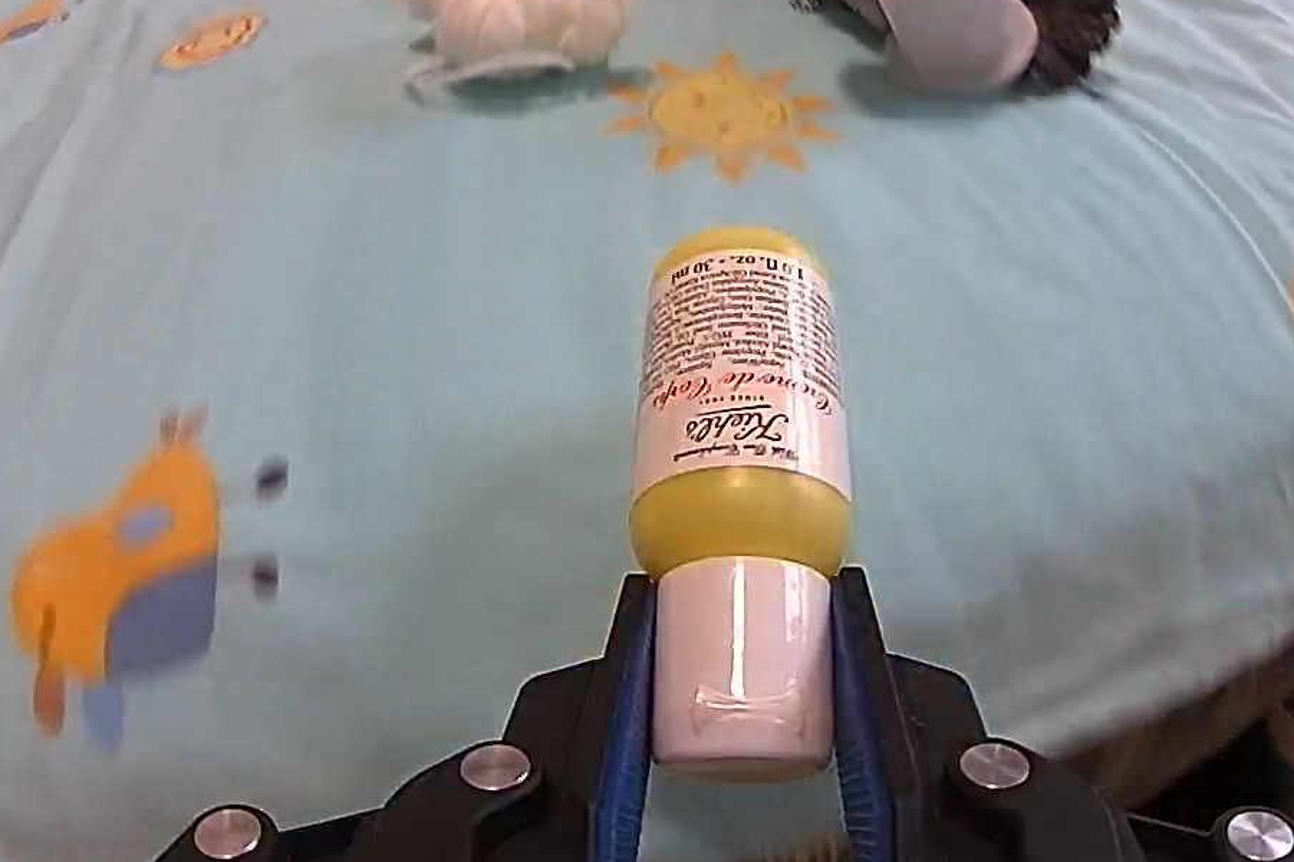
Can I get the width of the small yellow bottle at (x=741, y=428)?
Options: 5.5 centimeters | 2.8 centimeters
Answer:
2.8 centimeters
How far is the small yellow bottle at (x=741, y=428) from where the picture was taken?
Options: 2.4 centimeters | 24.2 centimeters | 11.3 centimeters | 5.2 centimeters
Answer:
11.3 centimeters
